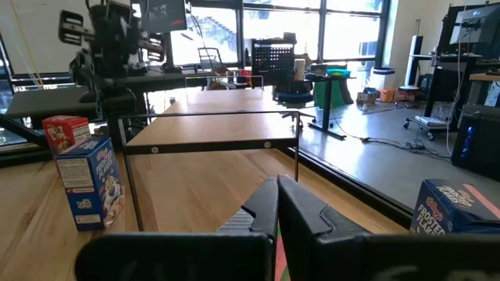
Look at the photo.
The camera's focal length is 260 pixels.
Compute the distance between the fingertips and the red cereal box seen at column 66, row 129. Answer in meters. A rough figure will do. 0.43 metres
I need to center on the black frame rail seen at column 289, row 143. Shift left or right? right
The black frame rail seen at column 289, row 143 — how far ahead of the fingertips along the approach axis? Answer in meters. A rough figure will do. 0.18 metres
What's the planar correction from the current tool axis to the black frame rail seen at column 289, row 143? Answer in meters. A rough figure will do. right 0.03 metres / down 0.05 metres
